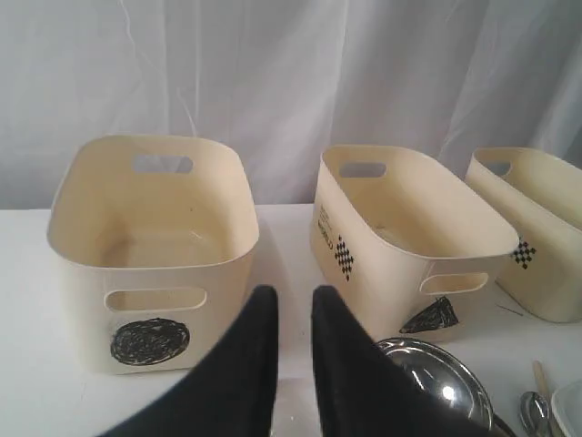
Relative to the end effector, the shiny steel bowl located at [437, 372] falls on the right.
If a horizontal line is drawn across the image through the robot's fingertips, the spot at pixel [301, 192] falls above it.
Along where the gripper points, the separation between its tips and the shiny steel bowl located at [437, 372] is 0.235 metres.
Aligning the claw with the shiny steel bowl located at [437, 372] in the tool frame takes 0.135 metres right and 0.226 metres down.
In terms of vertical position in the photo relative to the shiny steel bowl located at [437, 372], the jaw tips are further up.
